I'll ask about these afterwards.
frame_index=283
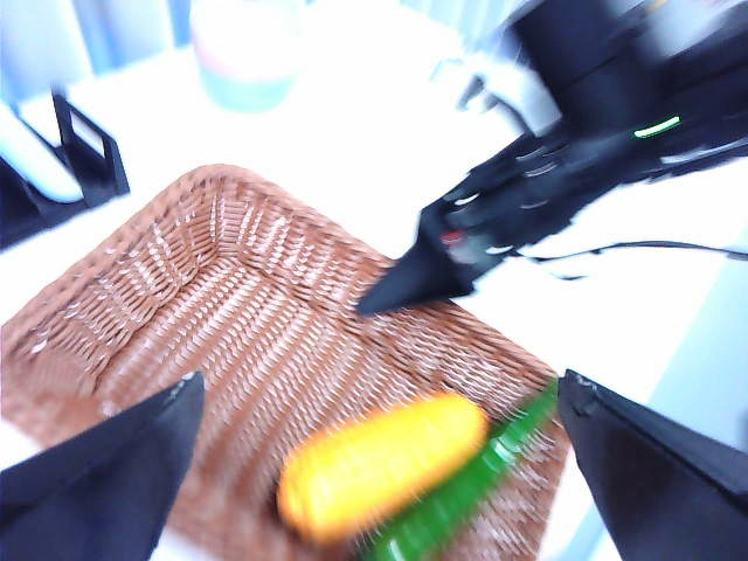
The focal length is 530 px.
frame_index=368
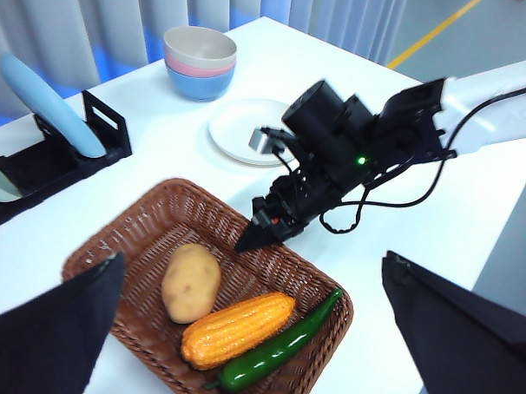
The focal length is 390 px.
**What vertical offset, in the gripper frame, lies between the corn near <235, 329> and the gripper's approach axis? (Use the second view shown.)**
228 mm down

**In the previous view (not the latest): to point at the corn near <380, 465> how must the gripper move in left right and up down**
1 mm to the left and 127 mm down

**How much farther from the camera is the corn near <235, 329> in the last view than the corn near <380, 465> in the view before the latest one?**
141 mm

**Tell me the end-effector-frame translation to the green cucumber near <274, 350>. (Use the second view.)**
22 mm to the right, 250 mm down and 230 mm forward

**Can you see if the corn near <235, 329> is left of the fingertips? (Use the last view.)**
yes

